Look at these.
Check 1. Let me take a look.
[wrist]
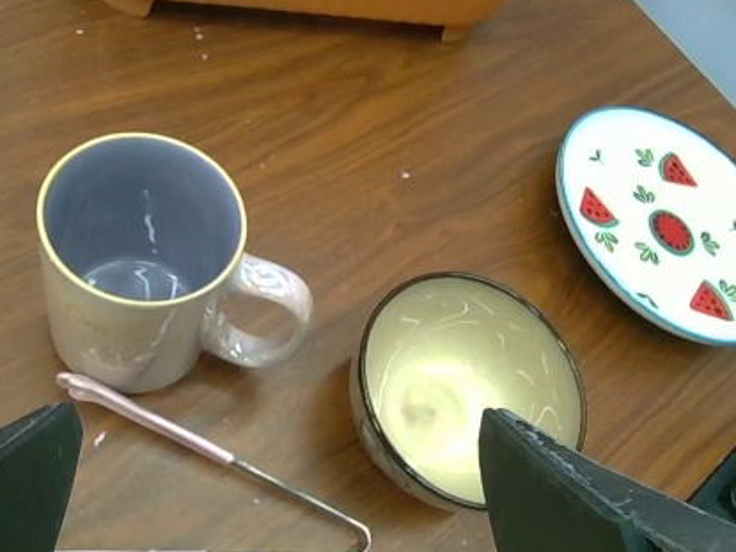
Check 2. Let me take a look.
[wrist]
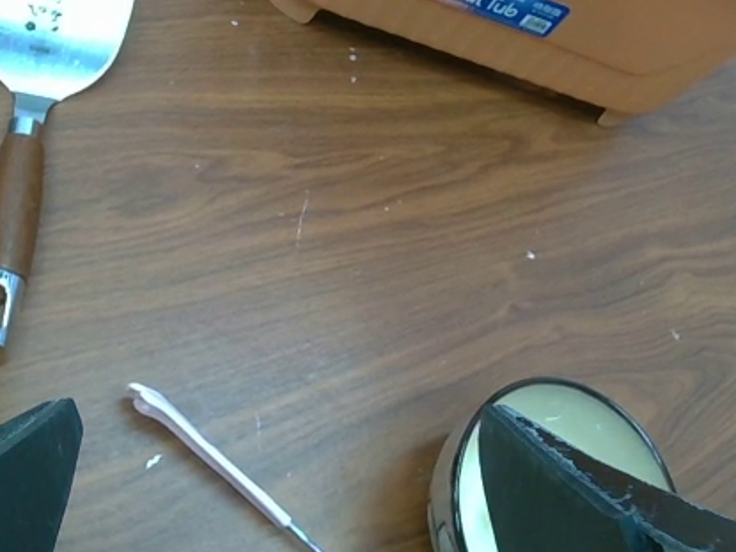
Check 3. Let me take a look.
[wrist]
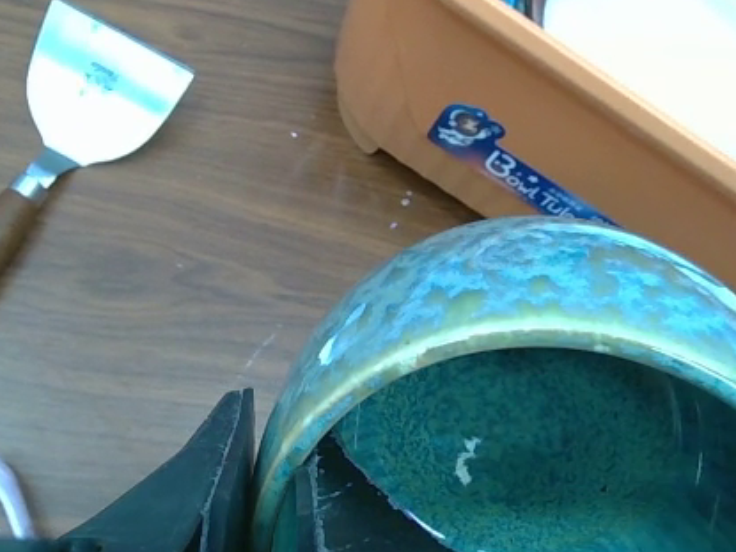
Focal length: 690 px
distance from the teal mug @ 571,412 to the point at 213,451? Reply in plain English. It comes to 0.09 m.
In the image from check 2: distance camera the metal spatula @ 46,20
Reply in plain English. Roughly 0.37 m from the viewpoint.
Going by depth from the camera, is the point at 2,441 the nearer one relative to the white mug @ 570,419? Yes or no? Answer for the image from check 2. Yes.
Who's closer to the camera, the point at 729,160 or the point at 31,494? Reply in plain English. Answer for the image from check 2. The point at 31,494 is in front.
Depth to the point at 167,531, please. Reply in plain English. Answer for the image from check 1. I'd estimate 0.33 m.
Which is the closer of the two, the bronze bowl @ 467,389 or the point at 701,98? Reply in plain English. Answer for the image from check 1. Should be the bronze bowl @ 467,389.
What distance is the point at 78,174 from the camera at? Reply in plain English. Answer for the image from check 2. Looks like 0.36 m.
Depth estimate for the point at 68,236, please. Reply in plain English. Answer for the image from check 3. I'd estimate 0.38 m.
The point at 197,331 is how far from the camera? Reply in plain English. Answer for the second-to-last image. The camera is 0.35 m from the point at 197,331.
